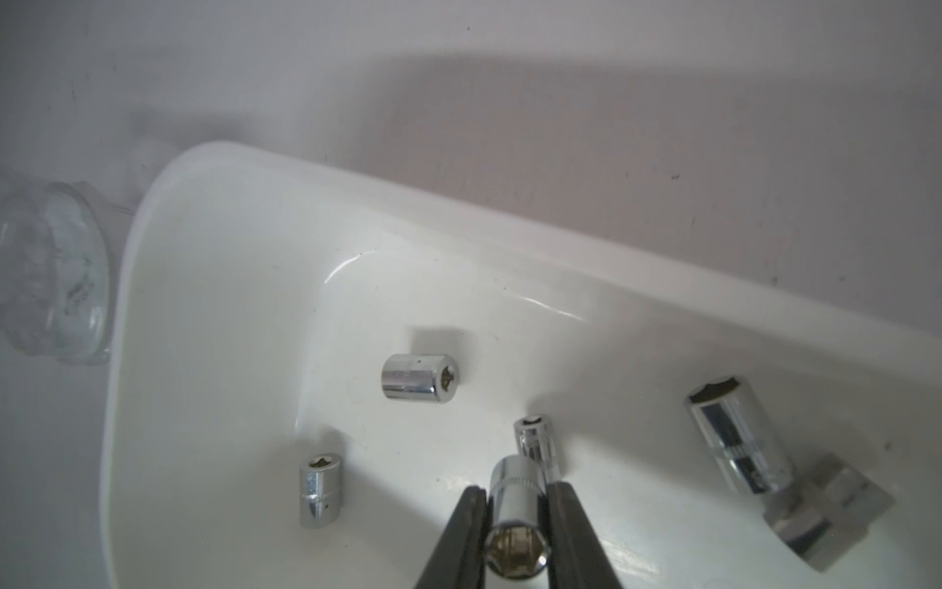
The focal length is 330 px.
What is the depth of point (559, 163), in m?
0.121
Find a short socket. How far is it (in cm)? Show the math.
Position in the image: (322, 485)
Edge pixels: (300, 490), (341, 490)
Apparent span = 341 - 300 = 41 px
True span ~ 1.8 cm
Distance from the camera = focal length * true span / apparent span = 330 * 1.8 / 41 = 14.5 cm
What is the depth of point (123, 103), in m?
0.222
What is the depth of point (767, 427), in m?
0.091
